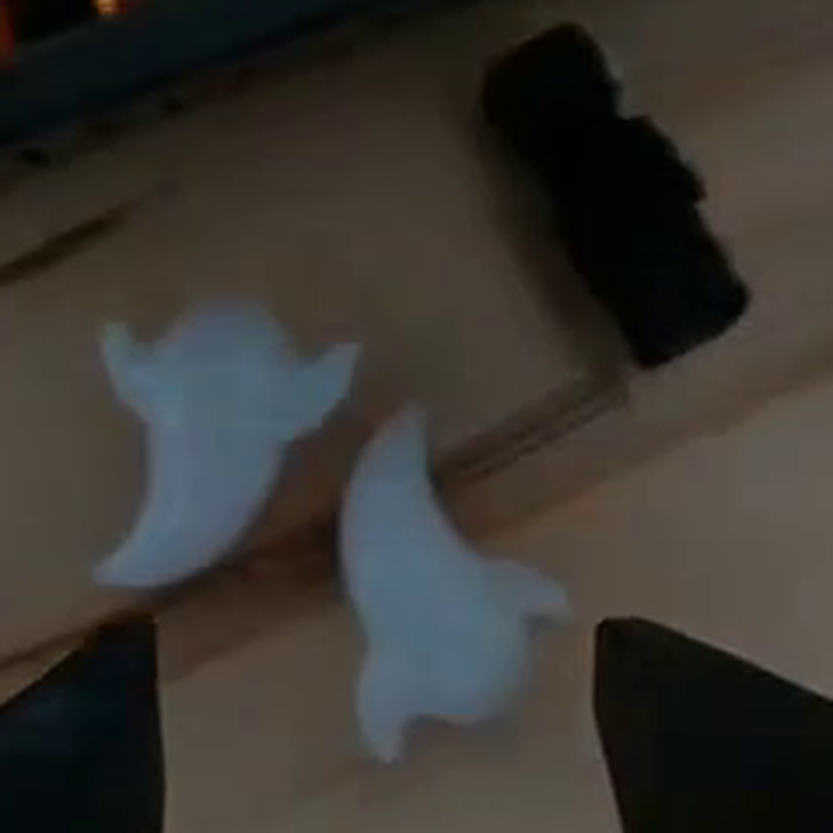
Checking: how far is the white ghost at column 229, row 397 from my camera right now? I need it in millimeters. approximately 112 millimeters
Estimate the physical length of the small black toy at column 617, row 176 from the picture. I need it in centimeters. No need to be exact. approximately 3 centimeters
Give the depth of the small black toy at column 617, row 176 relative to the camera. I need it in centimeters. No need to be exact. approximately 11 centimeters
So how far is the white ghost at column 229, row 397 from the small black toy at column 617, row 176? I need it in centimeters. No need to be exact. approximately 4 centimeters
